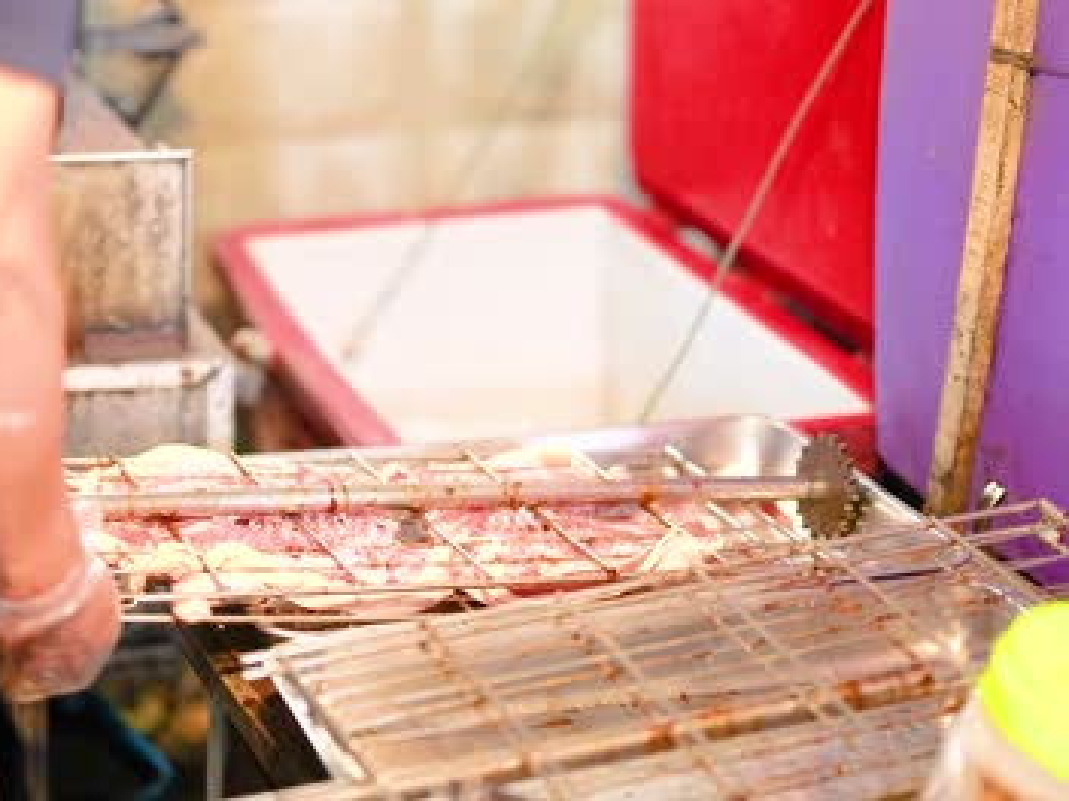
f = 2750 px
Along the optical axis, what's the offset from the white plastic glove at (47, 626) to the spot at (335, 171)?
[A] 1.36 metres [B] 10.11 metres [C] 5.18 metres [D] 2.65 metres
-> A
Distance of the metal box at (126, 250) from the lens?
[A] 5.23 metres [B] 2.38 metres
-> B
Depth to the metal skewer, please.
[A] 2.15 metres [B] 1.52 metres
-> A
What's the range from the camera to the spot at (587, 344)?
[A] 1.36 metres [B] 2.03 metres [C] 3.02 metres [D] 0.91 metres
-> C
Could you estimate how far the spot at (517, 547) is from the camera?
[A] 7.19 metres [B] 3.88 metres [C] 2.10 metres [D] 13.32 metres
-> C
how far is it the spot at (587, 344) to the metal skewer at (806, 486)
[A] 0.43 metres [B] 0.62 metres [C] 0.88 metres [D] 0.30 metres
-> C
